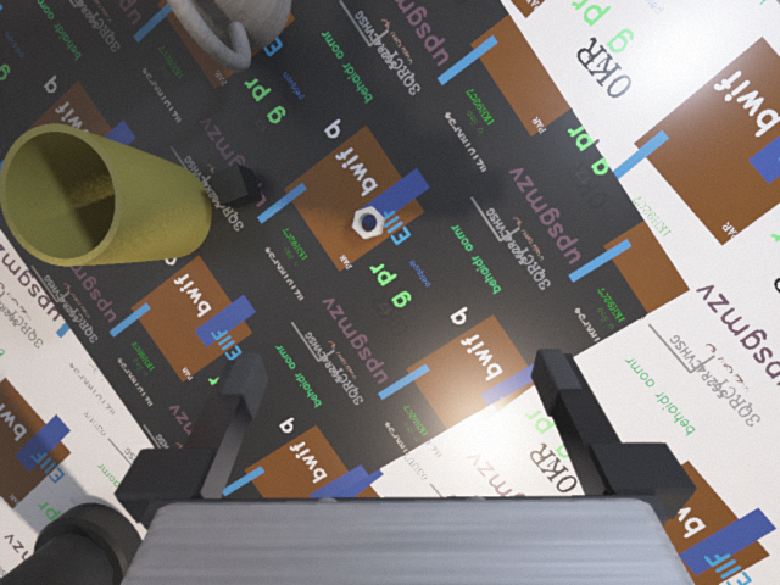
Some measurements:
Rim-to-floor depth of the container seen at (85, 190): 8cm
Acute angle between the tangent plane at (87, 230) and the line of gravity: 2 deg
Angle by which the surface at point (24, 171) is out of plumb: 0 deg
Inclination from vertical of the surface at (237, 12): 0 deg
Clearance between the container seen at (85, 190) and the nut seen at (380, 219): 11cm
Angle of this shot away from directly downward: 10 deg
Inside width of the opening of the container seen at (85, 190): 7cm
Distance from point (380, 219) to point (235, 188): 10cm
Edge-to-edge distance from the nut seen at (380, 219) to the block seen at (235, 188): 7cm
